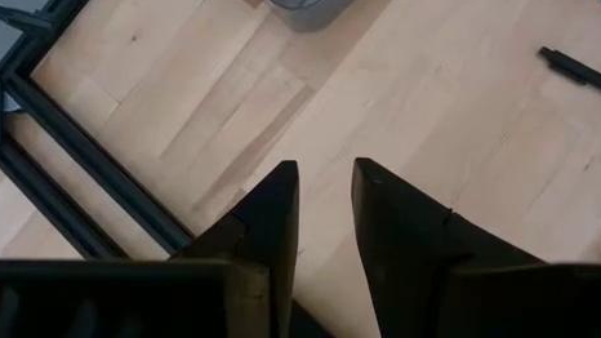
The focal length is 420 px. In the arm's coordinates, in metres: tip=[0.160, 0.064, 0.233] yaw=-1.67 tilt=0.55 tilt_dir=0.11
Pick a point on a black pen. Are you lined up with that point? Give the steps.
Black pen: at (565, 65)
Going straight down, the gripper lands at: (329, 188)
Gap right in the image ≈ 0.187 m
Gap up in the image ≈ 0.092 m
Image right, in the arm's axes = (cos(yaw), sin(yaw)) = (cos(-1.67), sin(-1.67)) = (-0.099, -0.995)
Image up, in the arm's axes = (-sin(yaw), cos(yaw)) = (0.995, -0.099)
Move = gap right × image right + gap up × image up = 0.187 × (-0.099, -0.995) + 0.092 × (0.995, -0.099) = (0.073, -0.195) m
New position = tip + move = (0.160, 0.064) + (0.073, -0.195) = (0.233, -0.131) m
Distance to move = √(0.073² + (-0.195)²) = 0.208 m
Lined up (within 0.02 m)? 0.208 ≥ 0.02, so no
